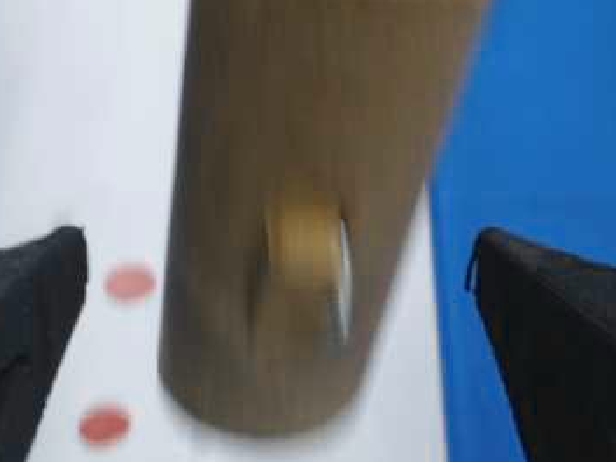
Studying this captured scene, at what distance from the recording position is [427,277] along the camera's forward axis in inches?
16.41

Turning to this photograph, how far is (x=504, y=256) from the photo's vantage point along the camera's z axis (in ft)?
0.48

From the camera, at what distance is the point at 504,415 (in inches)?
14.98

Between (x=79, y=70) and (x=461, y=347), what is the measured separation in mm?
227

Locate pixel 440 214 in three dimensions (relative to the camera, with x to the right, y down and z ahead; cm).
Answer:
(5.2, -0.7, 44.5)

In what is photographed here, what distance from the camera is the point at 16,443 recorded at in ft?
0.46

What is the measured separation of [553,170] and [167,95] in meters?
0.17

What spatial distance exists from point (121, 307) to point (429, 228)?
12.5 cm

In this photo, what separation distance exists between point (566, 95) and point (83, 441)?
26.0 centimetres

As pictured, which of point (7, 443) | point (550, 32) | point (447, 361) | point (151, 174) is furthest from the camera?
point (550, 32)

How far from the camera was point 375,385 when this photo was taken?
385 mm

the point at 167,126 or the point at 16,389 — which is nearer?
the point at 16,389

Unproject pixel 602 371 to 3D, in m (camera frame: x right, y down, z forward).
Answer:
(0.030, 0.014, 0.114)

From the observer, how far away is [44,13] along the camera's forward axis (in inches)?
21.45

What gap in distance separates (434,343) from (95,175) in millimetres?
162

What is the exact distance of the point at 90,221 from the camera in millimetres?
423

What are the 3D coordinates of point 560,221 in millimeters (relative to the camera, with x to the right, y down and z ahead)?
(99, -4, 439)

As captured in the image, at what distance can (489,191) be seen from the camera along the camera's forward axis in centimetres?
45.2

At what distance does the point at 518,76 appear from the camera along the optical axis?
0.50m

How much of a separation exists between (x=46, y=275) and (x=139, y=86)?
0.36m

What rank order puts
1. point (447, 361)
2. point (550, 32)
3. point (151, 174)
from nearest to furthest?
point (447, 361), point (151, 174), point (550, 32)

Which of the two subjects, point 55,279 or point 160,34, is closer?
point 55,279

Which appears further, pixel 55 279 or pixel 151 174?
pixel 151 174
